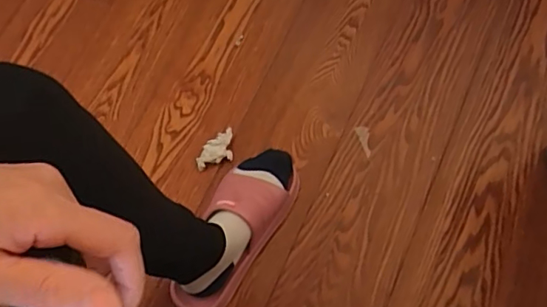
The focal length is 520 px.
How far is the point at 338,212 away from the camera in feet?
2.41

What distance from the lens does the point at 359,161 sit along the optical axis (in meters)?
0.76

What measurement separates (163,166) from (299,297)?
0.895 feet

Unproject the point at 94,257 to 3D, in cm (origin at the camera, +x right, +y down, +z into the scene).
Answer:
(-7.8, 4.6, 22.9)

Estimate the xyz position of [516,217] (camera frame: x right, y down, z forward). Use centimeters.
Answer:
(33.5, 8.8, 72.1)

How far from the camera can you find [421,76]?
31.62 inches

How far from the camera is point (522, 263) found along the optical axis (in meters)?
0.70

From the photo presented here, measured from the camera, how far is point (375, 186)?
29.32 inches

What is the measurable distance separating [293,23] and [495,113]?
339 mm

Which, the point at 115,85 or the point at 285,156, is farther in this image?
the point at 115,85

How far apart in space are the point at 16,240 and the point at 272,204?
1.613 ft

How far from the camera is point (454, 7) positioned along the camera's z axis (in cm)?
83.7

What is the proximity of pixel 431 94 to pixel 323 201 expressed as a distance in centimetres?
23.7

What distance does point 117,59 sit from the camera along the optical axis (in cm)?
83.1

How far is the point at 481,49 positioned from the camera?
816 mm

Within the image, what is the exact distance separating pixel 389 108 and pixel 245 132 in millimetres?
219

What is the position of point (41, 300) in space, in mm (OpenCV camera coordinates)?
(-91, 58, 205)

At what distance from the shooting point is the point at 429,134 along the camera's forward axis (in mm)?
774

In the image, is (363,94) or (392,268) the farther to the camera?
(363,94)

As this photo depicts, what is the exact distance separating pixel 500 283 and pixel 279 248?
29.8cm

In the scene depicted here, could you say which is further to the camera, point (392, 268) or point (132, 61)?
point (132, 61)
